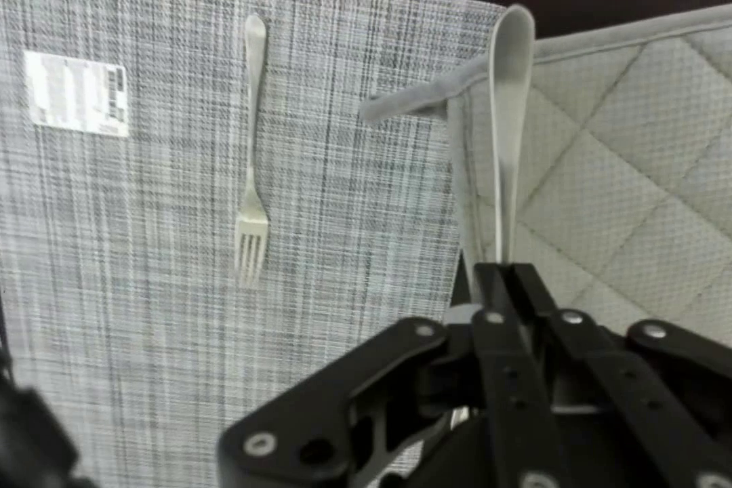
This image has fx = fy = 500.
[request] Tell me the width of the white label in the real world.
[reply] About 6.2 cm.
[request] Hey, which is nearer the camera, the silver spoon or the white label?
[reply] The silver spoon.
[request] Estimate how far from the lens the fork at <253, 222> is.
[reply] About 35.1 cm.
[request] The fork at <253, 222> from the silver spoon at <512, 36>, distance?
[reply] About 24.5 cm.
